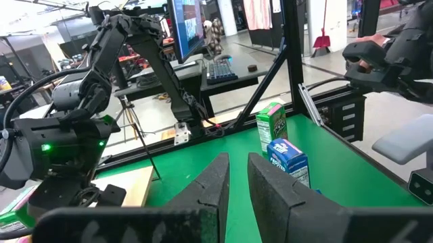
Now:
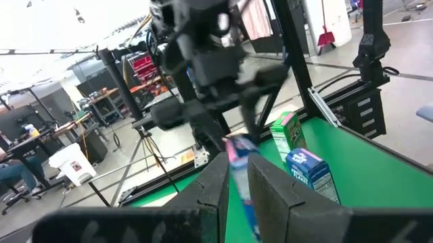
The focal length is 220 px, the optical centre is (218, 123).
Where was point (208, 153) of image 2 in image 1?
[189, 132]
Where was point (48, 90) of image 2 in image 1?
[27, 43]
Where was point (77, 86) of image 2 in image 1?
[60, 45]
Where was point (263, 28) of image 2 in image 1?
[263, 20]
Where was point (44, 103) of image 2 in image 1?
[20, 56]
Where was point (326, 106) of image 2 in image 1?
[313, 105]
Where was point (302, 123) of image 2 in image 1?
[287, 117]
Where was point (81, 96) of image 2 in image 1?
[63, 56]
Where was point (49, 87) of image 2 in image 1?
[28, 40]
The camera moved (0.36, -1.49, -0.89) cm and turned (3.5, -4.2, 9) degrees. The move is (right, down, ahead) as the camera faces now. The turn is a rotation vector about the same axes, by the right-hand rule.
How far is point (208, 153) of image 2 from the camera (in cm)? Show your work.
Match in image 1: (189, 132)
Lens distortion: small
With the camera's turn undone = (189, 132) rotated by (-3.5, 4.2, -9) degrees = (208, 149)
Disparity in y = 149 − 153 = -4 px, too small to triangulate
Depth ≈ 78.5 cm
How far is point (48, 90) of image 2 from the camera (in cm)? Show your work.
Match in image 1: (27, 43)
Lens distortion: small
With the camera's turn undone = (27, 43) rotated by (-3.5, 4.2, -9) degrees = (48, 89)
Disparity in y = 89 − 90 = -1 px, too small to triangulate
Depth ≈ 403.4 cm
